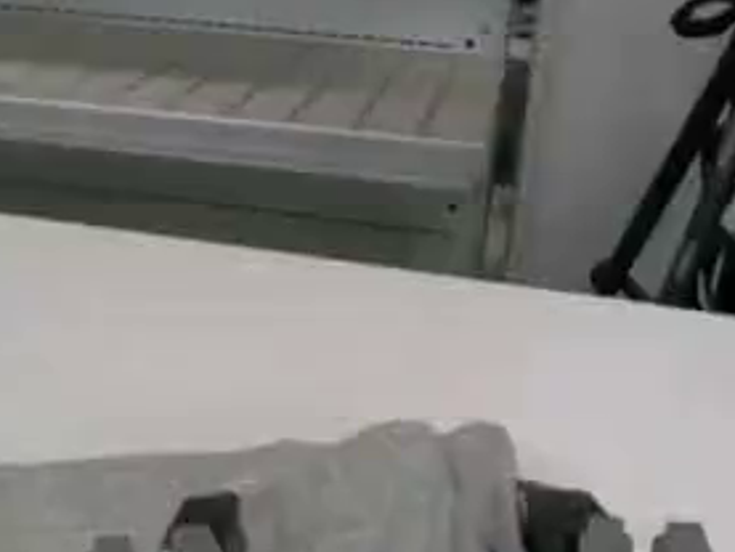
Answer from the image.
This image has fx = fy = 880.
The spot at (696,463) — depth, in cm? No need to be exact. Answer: About 25 centimeters from the camera.
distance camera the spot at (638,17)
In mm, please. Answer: About 1076 millimeters.
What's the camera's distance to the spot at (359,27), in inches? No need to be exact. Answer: Somewhere near 42 inches.
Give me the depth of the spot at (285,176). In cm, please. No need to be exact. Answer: It's roughly 113 centimeters from the lens.
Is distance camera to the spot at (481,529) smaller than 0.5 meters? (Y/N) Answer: Y
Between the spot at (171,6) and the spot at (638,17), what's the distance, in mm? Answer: 572 millimeters
